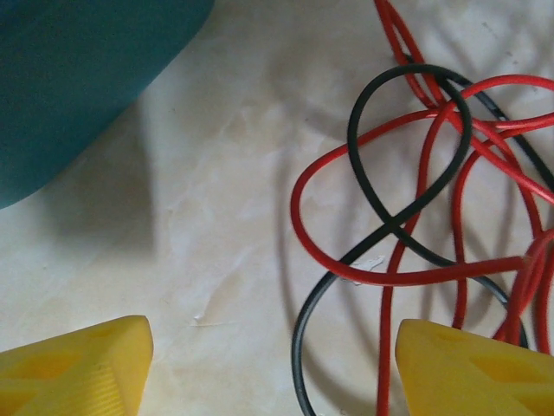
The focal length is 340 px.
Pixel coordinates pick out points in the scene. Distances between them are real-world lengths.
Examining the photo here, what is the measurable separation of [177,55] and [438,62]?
10.7 cm

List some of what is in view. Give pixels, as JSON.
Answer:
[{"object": "black cable", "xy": [301, 324]}, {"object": "red cable", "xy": [386, 347]}]

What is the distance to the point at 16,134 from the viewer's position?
77mm

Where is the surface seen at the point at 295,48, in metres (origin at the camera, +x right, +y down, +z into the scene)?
(0.010, -0.065, 0.136)

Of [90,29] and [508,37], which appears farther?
[508,37]

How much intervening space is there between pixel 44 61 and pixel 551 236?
159 mm

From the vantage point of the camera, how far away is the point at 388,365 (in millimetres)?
111

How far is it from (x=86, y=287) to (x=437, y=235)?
4.79 inches

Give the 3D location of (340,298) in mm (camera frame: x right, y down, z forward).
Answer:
(24, 30, 115)

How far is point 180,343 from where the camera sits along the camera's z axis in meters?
0.107

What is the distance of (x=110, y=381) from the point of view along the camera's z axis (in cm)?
7.3

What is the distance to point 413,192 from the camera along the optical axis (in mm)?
127

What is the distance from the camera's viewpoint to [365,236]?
0.121 m

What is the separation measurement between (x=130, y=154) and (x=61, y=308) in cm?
5.5

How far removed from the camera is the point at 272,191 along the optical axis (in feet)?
0.398

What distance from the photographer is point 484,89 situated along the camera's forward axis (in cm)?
14.1
